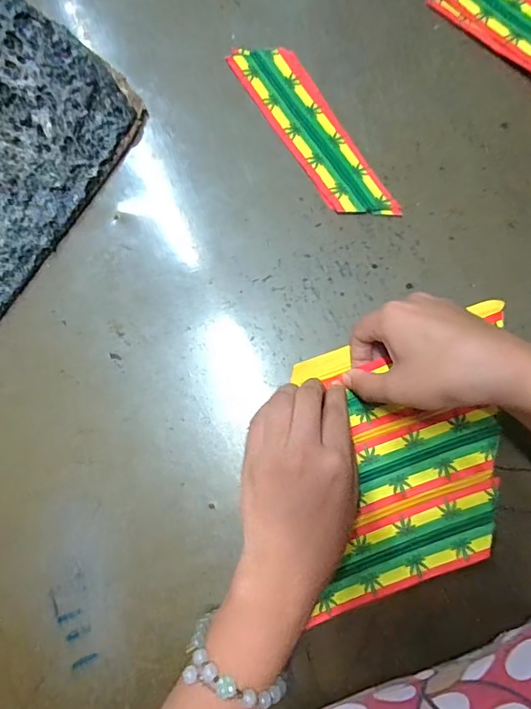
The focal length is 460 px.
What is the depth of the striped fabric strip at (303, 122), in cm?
38.1
